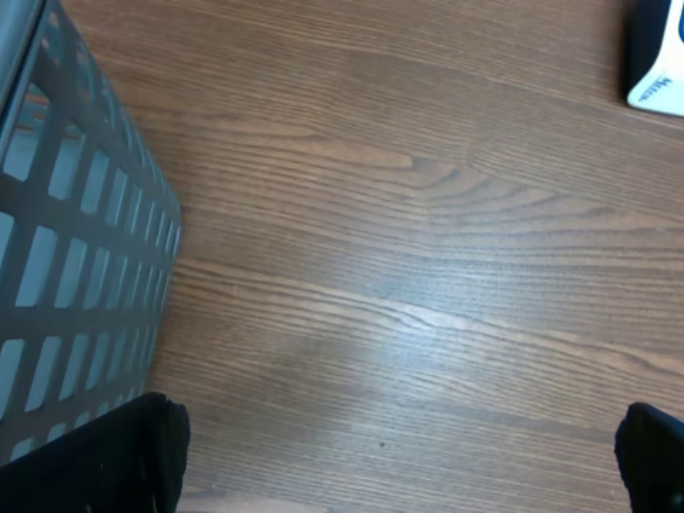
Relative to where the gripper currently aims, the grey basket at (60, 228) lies 4 in left and 1 in up.
